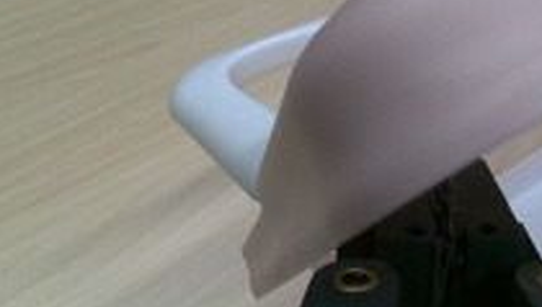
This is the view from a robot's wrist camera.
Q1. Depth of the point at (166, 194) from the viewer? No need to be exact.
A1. It's 15 inches away.

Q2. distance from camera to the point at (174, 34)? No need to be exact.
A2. Maybe 18 inches.

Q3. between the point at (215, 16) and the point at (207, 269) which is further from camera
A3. The point at (215, 16) sits farther back.

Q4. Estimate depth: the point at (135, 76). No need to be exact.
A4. Close to 17 inches.

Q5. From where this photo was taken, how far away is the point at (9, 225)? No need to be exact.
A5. It's 14 inches away.

